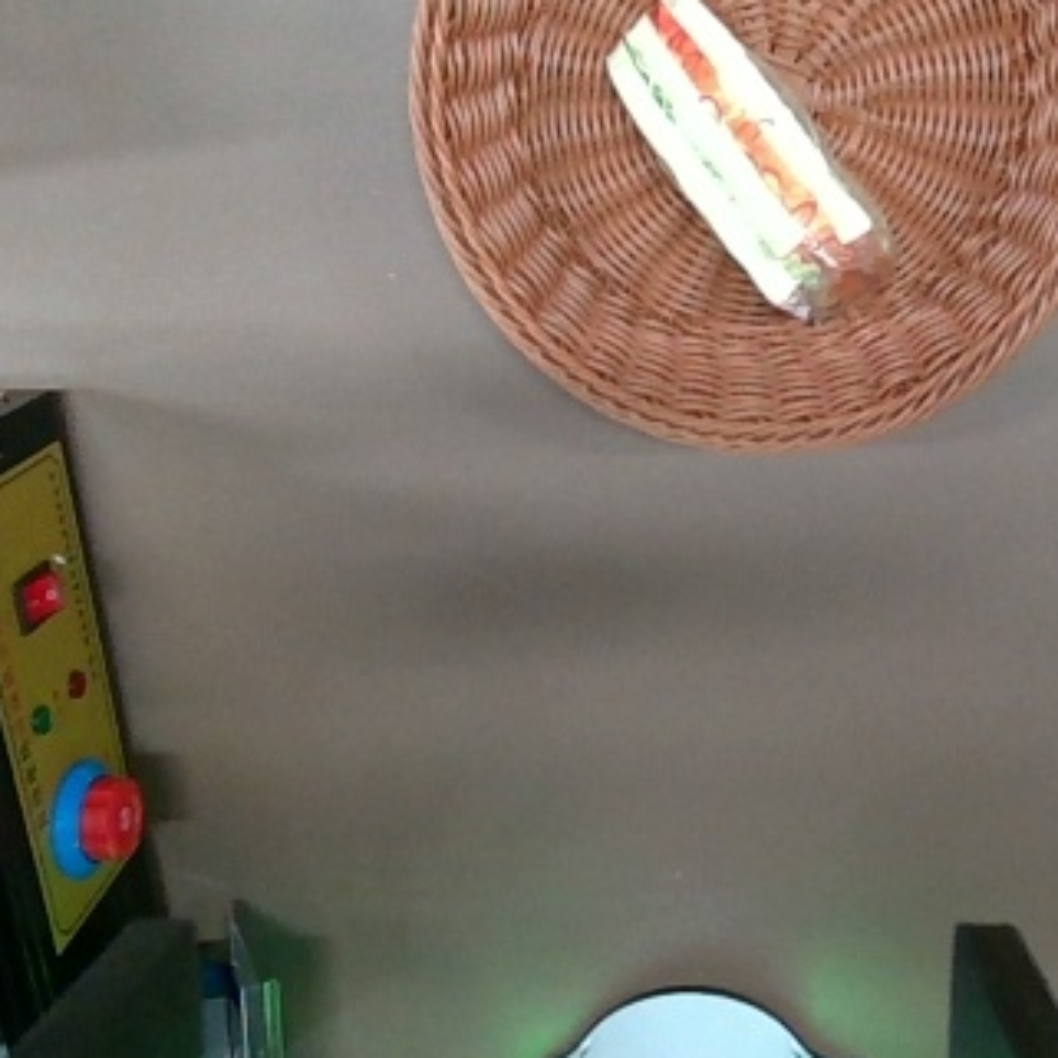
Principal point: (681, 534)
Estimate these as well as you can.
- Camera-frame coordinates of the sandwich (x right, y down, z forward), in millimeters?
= (22, -151, 486)
